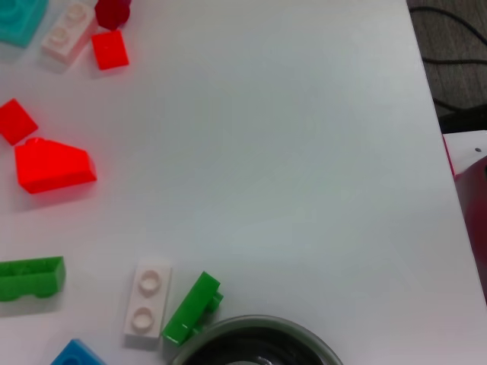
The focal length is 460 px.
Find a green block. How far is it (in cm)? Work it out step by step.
Pixel: (191, 306)
Edge pixels: (173, 342), (216, 279)
Apparent size = √((216 − 173)² + (342 − 279)²) = 76 px
Physical size ≈ 3.2 cm
Depth = focal length × physical size ÷ apparent size = 460 × 3.2 ÷ 76 = 19.4 cm
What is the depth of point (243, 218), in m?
0.228
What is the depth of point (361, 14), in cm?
26.7
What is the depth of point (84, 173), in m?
0.219
